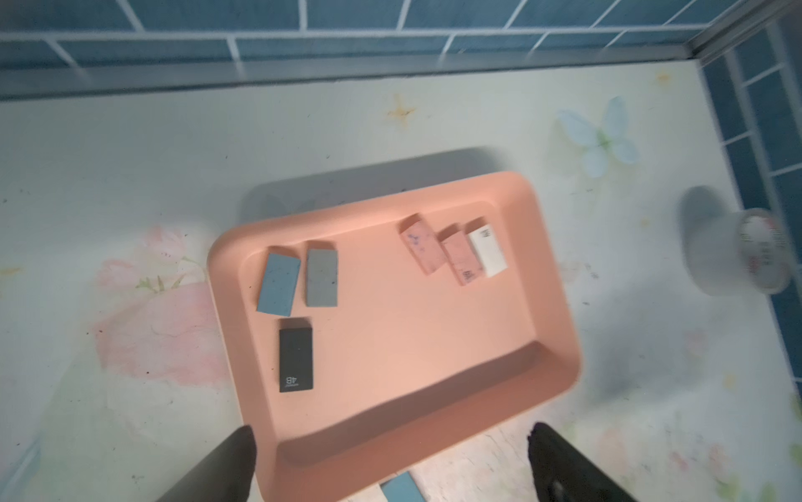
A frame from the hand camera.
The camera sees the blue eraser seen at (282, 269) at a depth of twenty-three centimetres.
